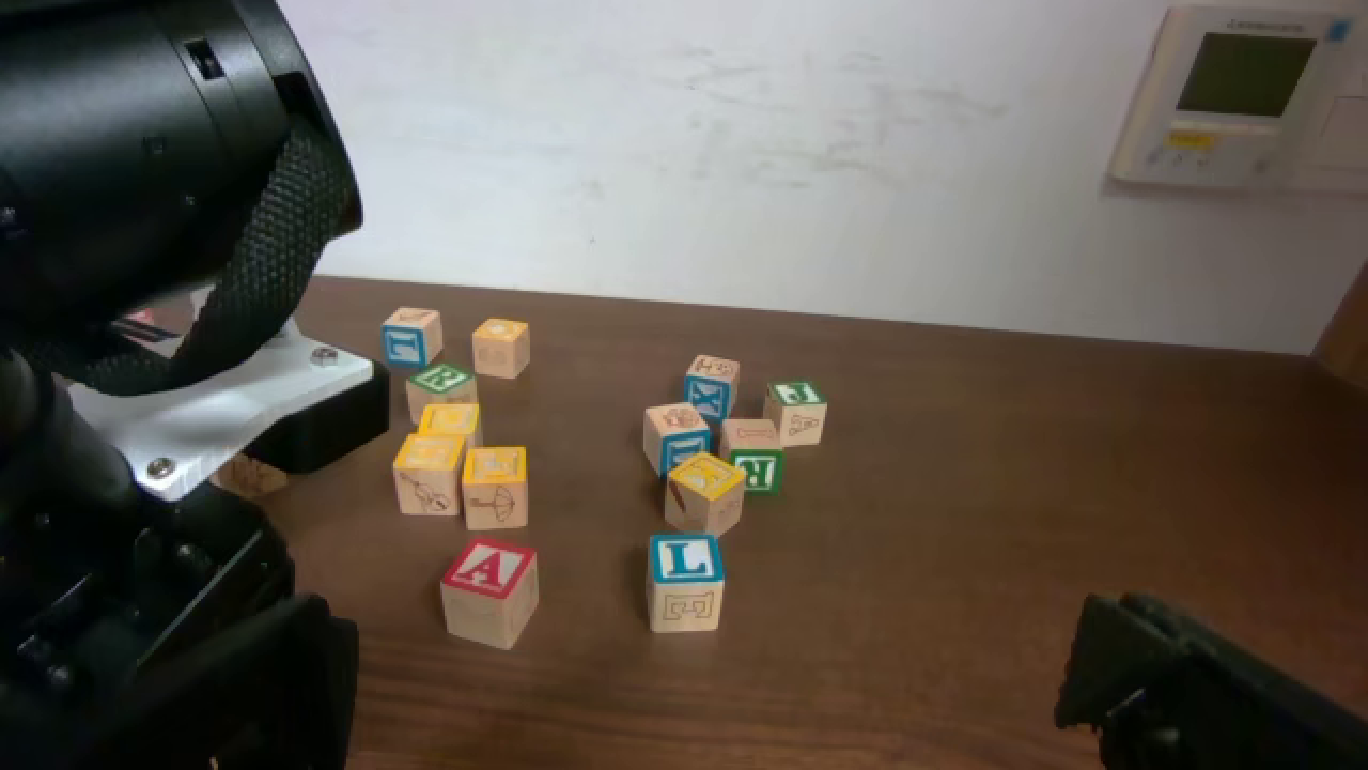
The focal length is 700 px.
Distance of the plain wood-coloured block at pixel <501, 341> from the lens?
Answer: 479 millimetres
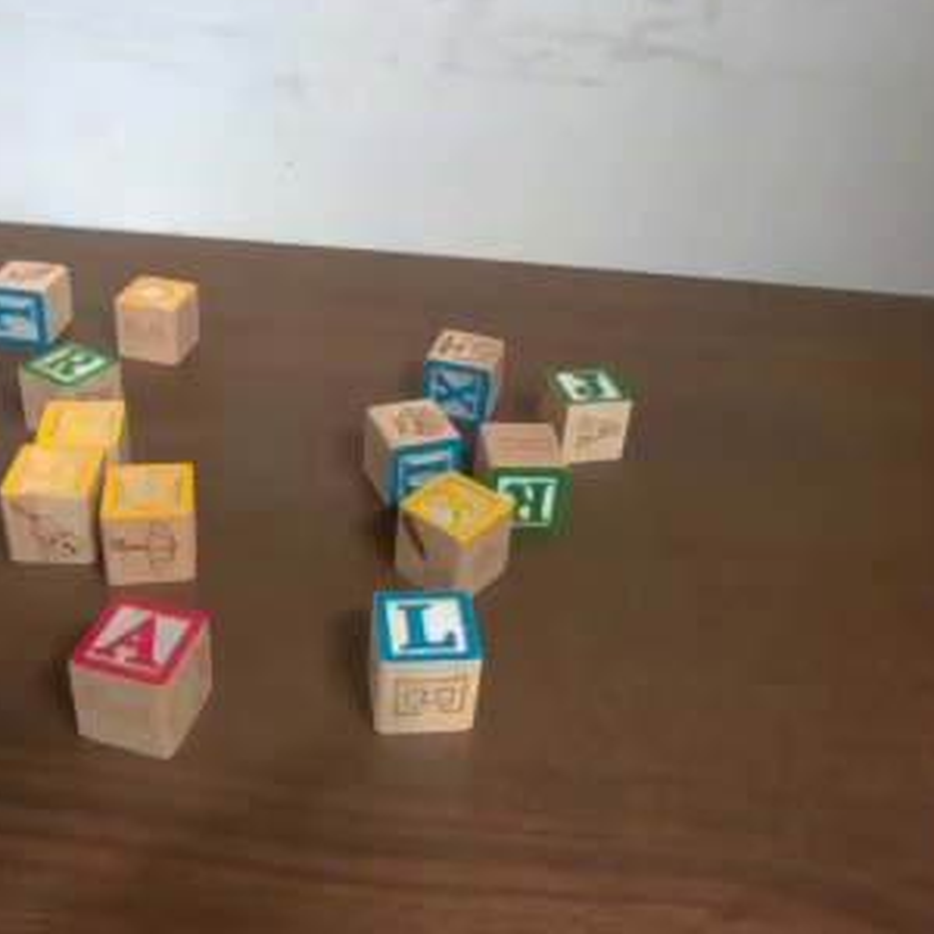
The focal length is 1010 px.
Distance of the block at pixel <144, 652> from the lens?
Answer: 285 millimetres
